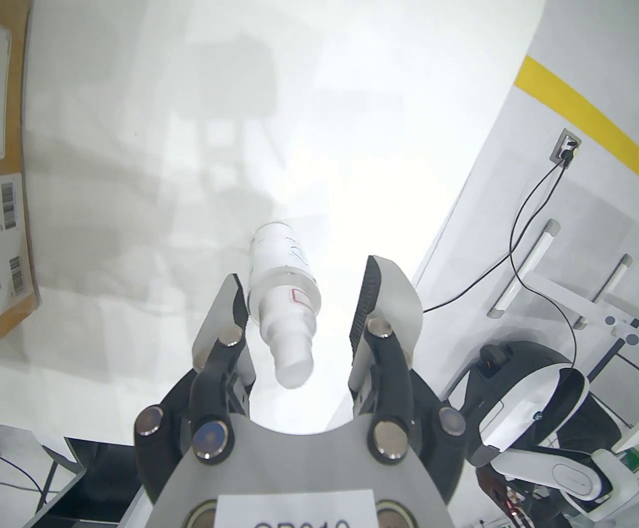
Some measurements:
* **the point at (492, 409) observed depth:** 109.6 centimeters
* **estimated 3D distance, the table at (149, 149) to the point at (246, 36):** 10.0 centimeters
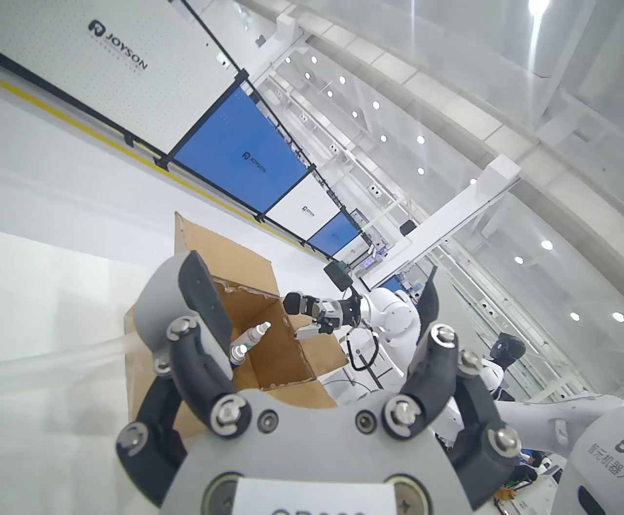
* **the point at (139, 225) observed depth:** 149.6 centimeters
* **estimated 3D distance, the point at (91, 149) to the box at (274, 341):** 201.5 centimeters
